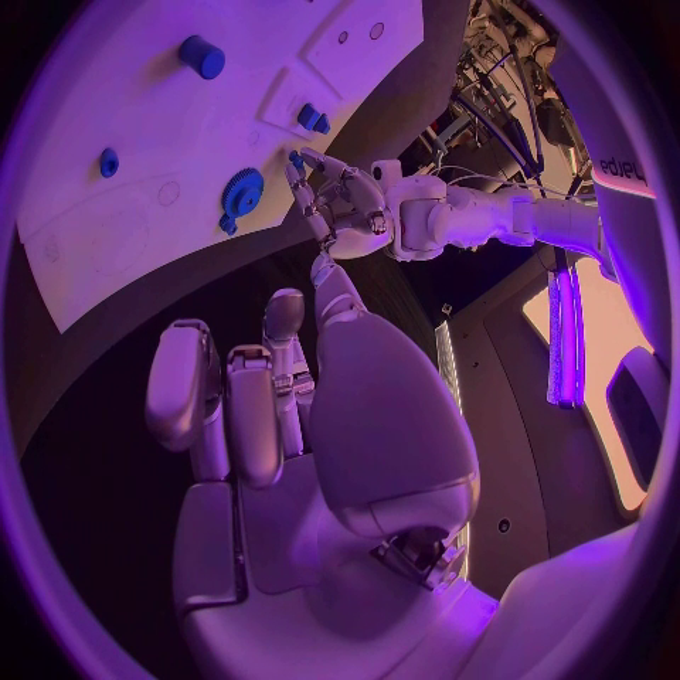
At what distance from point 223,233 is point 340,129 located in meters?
0.232

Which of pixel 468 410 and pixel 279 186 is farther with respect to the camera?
pixel 468 410

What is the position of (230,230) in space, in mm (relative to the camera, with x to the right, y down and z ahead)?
(-142, -119, 220)

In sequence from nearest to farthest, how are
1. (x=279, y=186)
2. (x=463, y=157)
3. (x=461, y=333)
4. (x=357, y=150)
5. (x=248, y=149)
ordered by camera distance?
(x=248, y=149) → (x=279, y=186) → (x=357, y=150) → (x=463, y=157) → (x=461, y=333)

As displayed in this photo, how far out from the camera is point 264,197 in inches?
10.02

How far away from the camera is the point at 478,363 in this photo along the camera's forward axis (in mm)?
1916

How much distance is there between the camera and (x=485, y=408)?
1563mm

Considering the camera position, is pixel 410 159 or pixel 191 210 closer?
pixel 191 210

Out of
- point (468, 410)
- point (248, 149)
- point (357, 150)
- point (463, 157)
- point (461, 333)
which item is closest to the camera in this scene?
point (248, 149)

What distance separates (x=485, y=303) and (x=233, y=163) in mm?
3146

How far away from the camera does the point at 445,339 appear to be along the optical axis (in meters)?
2.581

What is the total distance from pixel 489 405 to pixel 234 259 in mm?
2262

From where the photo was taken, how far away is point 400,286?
7.354ft

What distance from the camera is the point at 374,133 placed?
0.323 m

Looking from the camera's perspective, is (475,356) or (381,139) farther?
(475,356)

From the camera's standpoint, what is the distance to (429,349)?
2.352 meters

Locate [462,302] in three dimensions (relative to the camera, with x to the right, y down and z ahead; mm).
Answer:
(1986, -460, 2562)

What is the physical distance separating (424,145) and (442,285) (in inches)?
71.46

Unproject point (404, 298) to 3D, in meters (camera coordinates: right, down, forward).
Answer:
(0.849, -0.402, 2.218)

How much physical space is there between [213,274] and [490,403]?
2.299 m

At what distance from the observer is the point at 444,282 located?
8.399 feet

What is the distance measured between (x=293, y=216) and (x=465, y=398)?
2247mm

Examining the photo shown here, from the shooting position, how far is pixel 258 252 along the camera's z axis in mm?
397
